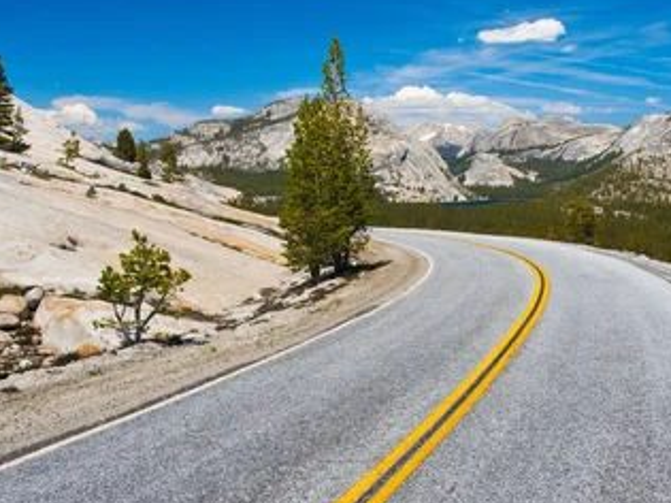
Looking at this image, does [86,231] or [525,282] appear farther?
[86,231]

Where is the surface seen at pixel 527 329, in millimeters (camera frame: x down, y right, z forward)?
(1507, 3732, 11906)

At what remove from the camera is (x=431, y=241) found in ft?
136

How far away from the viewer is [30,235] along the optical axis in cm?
2374

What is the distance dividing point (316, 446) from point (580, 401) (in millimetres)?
3269

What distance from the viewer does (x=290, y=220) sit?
25482 millimetres

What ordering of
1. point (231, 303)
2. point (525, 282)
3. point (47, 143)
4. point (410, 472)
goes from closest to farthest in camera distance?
1. point (410, 472)
2. point (525, 282)
3. point (231, 303)
4. point (47, 143)

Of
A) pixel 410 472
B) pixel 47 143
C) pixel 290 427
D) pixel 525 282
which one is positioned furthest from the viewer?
pixel 47 143

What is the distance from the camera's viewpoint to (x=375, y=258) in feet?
103

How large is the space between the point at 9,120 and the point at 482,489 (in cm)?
6578

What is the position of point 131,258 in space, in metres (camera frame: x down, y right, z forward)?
(0.17, -4.43, 15.02)

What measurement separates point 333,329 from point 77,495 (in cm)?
796

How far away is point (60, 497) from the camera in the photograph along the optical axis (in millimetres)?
5719

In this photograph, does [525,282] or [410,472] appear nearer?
[410,472]

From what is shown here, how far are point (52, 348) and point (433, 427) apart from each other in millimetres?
13602

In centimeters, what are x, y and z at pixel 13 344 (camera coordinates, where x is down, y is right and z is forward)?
(238, -804, 1768)

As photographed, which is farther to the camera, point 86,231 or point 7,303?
point 86,231

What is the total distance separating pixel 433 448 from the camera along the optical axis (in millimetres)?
6124

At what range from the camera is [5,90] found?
6196cm

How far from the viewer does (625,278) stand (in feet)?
63.8

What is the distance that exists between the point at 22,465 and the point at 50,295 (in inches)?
566

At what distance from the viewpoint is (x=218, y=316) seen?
21895mm

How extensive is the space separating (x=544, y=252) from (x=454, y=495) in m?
26.5
